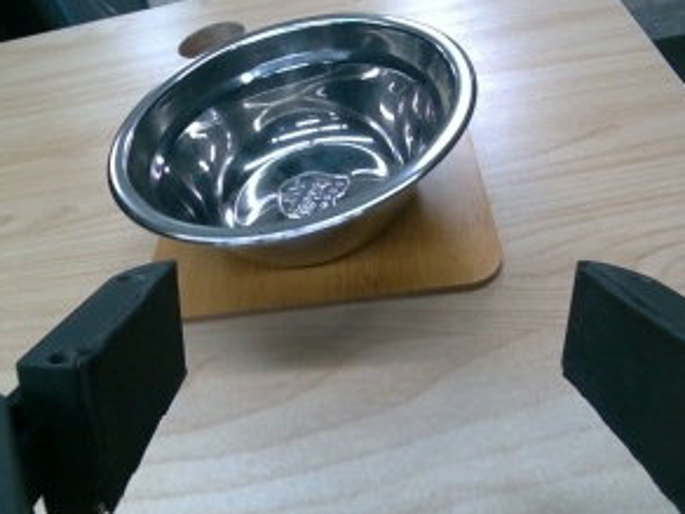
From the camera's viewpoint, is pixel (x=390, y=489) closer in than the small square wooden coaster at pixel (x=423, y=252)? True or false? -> true
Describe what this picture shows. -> A shiny metal bowl sits on a wooden board on a light wood-grain table, with two dark gripper fingers at the lower left and right edges.
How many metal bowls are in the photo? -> There is one metal bowl.
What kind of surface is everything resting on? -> A light wood-grain tabletop.
